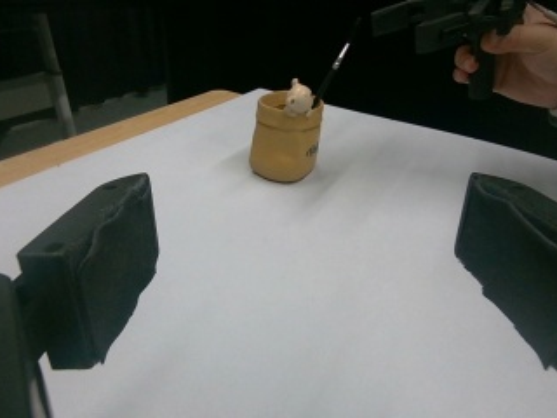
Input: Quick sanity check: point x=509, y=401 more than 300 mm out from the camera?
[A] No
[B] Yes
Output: [A] No
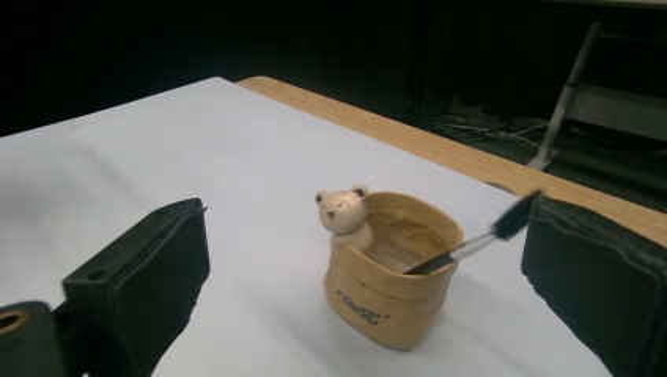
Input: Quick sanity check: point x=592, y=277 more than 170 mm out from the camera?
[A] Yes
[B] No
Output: [B] No
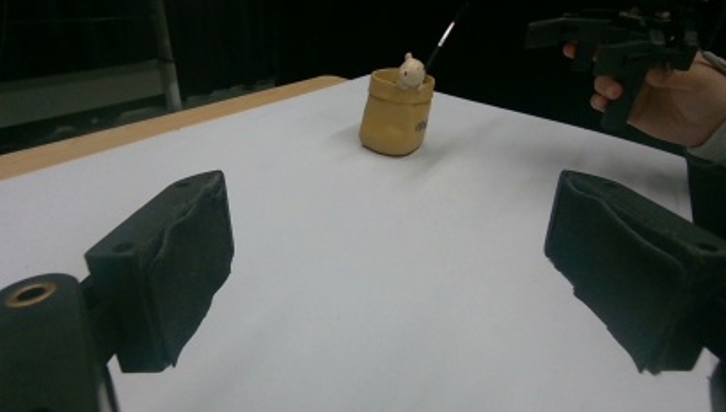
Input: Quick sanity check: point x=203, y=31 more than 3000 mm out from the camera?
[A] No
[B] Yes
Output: [A] No
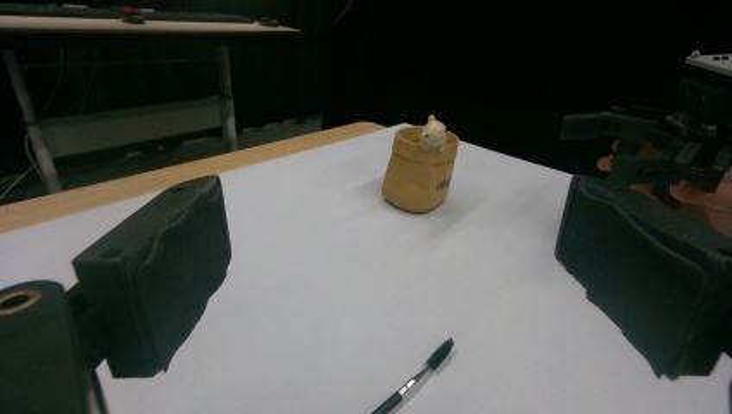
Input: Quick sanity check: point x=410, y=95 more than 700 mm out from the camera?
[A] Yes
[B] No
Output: [A] Yes
